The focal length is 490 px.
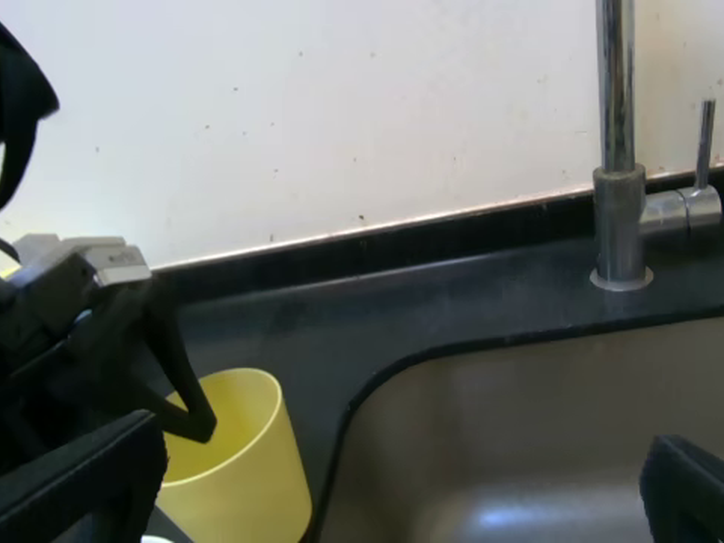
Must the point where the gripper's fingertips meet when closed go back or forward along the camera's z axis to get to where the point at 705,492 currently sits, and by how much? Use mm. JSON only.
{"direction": "back", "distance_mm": 24}

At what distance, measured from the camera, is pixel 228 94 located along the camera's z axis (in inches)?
20.11

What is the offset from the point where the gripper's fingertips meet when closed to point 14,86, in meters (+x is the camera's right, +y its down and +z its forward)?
(-0.148, -0.104, 0.113)

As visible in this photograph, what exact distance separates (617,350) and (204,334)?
35.8cm

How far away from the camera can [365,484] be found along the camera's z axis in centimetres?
30.8

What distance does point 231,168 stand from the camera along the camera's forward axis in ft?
1.799

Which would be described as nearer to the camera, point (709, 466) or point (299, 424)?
point (709, 466)

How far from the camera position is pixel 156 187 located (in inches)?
22.65

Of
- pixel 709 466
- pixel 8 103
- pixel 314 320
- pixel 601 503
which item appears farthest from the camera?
pixel 314 320

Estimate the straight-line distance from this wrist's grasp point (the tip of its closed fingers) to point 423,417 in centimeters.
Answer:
24.3

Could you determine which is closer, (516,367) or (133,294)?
(133,294)

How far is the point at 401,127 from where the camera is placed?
0.486 meters

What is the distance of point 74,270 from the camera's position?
21.3 cm

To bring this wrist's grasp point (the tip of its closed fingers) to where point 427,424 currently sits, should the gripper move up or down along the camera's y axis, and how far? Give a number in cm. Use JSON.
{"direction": "down", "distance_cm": 7.2}

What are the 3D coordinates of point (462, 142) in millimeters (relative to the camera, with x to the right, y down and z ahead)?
(99, -126, 477)

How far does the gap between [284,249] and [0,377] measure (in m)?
0.349

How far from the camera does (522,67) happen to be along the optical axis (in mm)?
434

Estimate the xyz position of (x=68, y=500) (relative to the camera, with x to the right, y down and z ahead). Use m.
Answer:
(-0.042, 0.033, 0.074)

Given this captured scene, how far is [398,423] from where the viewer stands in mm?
330

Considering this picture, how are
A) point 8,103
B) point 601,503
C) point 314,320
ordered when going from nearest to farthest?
point 8,103 < point 601,503 < point 314,320

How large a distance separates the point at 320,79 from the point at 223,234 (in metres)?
0.209

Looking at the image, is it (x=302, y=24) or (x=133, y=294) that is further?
(x=302, y=24)

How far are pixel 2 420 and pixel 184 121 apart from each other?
401mm

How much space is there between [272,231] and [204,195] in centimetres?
8.5

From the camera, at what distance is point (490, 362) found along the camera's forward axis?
1.029 ft

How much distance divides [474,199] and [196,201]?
1.005 feet

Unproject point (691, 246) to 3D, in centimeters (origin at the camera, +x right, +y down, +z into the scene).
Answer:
(25.8, -2.0, 36.2)
